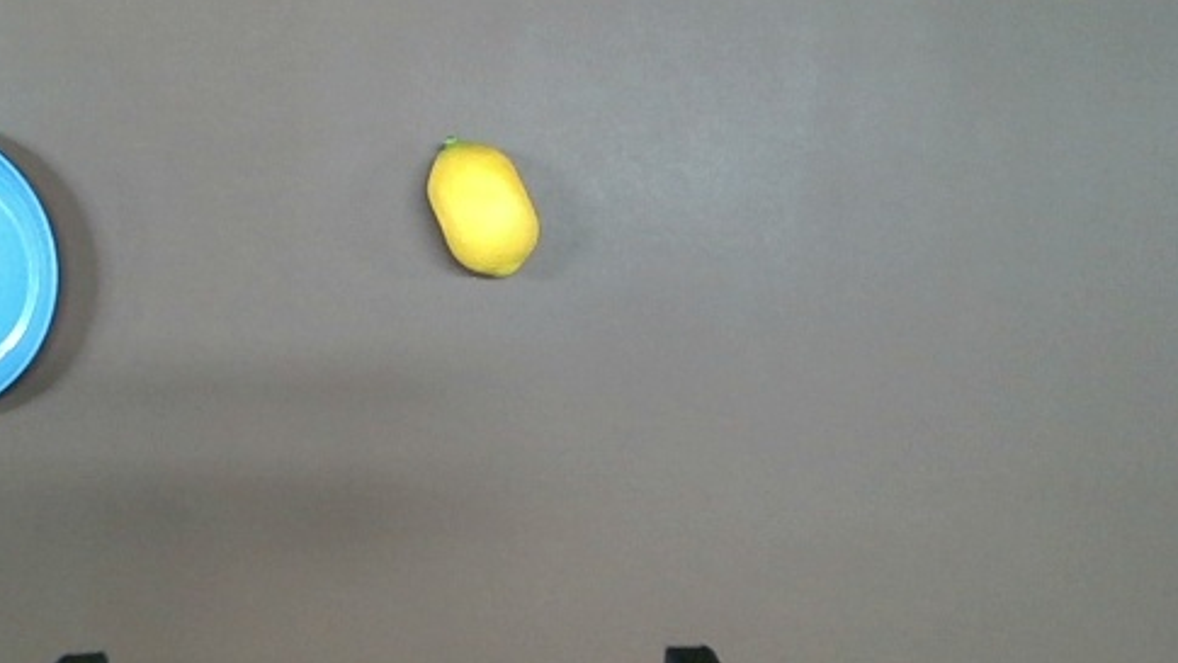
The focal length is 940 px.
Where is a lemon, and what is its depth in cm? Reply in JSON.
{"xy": [477, 193], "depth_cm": 57.0}
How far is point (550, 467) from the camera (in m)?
0.637
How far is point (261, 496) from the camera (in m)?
0.647
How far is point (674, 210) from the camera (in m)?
0.618
